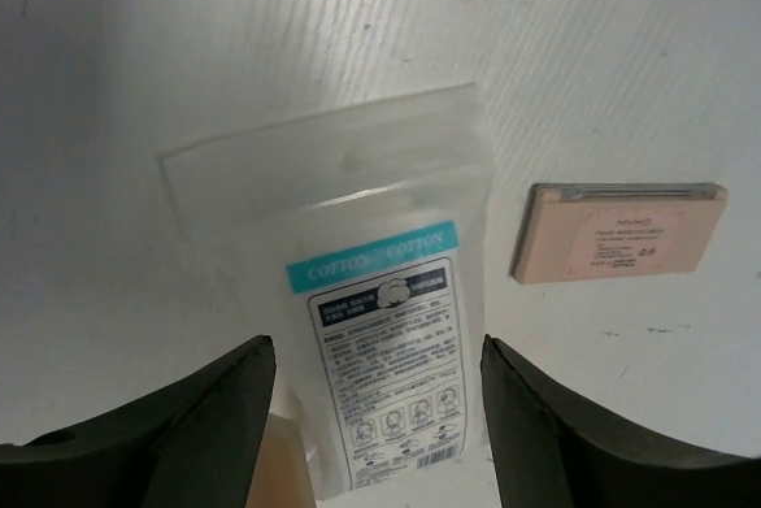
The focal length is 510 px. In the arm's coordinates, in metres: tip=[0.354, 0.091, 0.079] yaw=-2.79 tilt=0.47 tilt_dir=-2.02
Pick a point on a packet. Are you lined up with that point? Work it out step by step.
Packet: pixel (372, 218)
Where the gripper would land: (350, 296)
Offset right in the picture ≈ 0.011 m
Offset up in the picture ≈ 0.021 m
Picture right, in the arm's axes = (cos(yaw), sin(yaw)) = (cos(-2.79), sin(-2.79)) = (-0.939, -0.344)
Picture up, in the arm's axes = (-sin(yaw), cos(yaw)) = (0.344, -0.939)
Move = offset right × picture right + offset up × picture up = 0.011 × (-0.939, -0.344) + 0.021 × (0.344, -0.939) = (-0.003, -0.024) m
Goal = tip + move = (0.354, 0.091) + (-0.003, -0.024) = (0.351, 0.067) m
Distance to move = √((-0.003)² + (-0.024)²) = 0.024 m
Lined up (within 0.02 m)? 0.024 ≥ 0.02, so no
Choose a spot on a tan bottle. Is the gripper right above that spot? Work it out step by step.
Tan bottle: pixel (279, 490)
Where the gripper would land: (350, 296)
Offset right in the picture ≈ -0.034 m
Offset up in the picture ≈ -0.074 m
Picture right, in the arm's axes = (cos(yaw), sin(yaw)) = (cos(-2.79), sin(-2.79)) = (-0.939, -0.344)
Picture up, in the arm's axes = (-sin(yaw), cos(yaw)) = (0.344, -0.939)
Move = offset right × picture right + offset up × picture up = -0.034 × (-0.939, -0.344) + (-0.074) × (0.344, -0.939) = (0.006, 0.081) m
Goal = tip + move = (0.354, 0.091) + (0.006, 0.081) = (0.360, 0.172) m
Distance to move = √(0.006² + 0.081²) = 0.081 m
Lined up (within 0.02 m)? 0.081 ≥ 0.02, so no
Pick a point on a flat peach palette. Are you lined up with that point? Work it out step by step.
Flat peach palette: pixel (620, 230)
Where the gripper would land: (350, 296)
Offset right in the picture ≈ 0.132 m
Offset up in the picture ≈ -0.007 m, ignoring height (the point only appears above the landing spot because of the viewpoint)
Picture right, in the arm's axes = (cos(yaw), sin(yaw)) = (cos(-2.79), sin(-2.79)) = (-0.939, -0.344)
Picture up, in the arm's axes = (-sin(yaw), cos(yaw)) = (0.344, -0.939)
Move = offset right × picture right + offset up × picture up = 0.132 × (-0.939, -0.344) + (-0.007) × (0.344, -0.939) = (-0.126, -0.039) m
Goal = tip + move = (0.354, 0.091) + (-0.126, -0.039) = (0.228, 0.052) m
Distance to move = √((-0.126)² + (-0.039)²) = 0.132 m
Lined up (within 0.02 m)? 0.132 ≥ 0.02, so no
